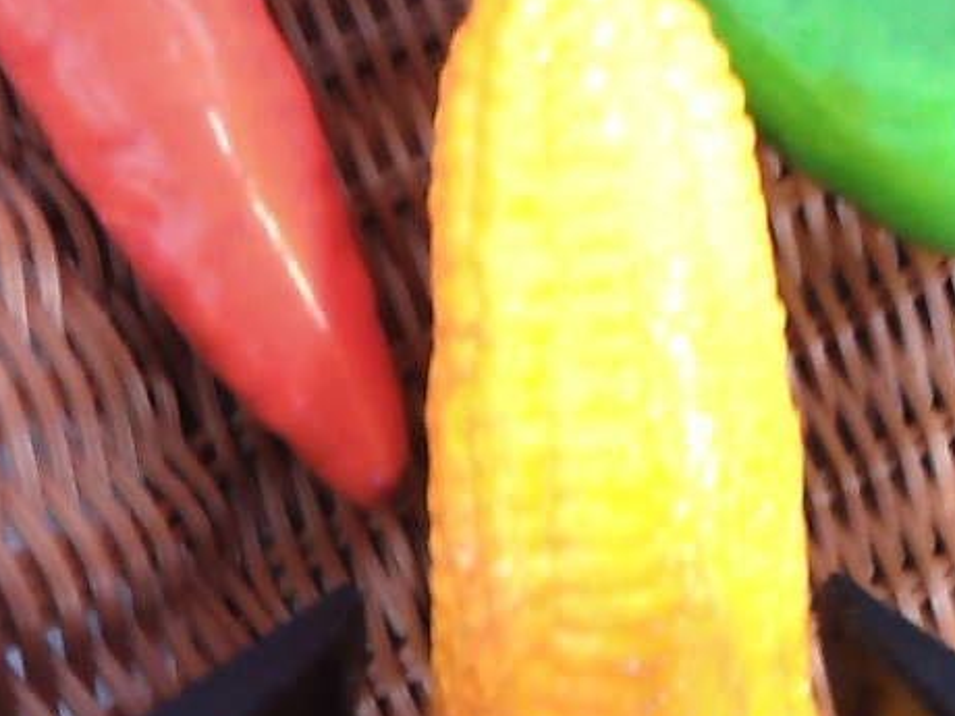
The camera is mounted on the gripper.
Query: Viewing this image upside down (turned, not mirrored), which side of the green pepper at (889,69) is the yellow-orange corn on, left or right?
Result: right
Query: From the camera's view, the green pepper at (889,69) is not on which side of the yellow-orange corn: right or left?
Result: left
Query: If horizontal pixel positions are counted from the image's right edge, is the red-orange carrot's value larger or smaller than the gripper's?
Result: larger
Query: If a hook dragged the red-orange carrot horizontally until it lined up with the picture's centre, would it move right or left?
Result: right
